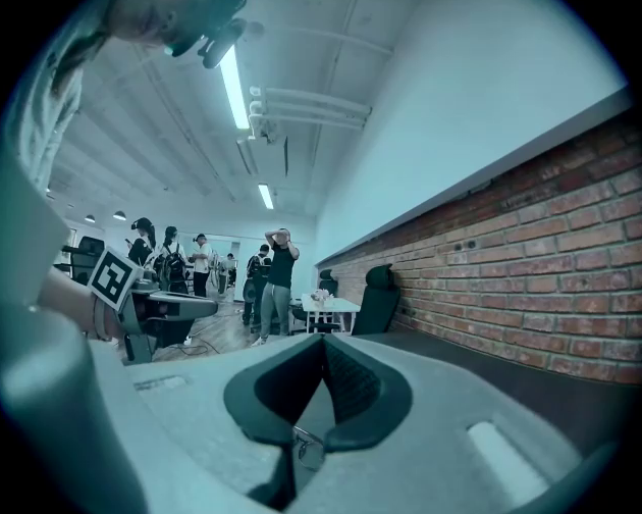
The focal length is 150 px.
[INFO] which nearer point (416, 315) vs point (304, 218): point (416, 315)
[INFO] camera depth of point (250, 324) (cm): 278
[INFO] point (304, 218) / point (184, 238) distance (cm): 403
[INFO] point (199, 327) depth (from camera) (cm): 210
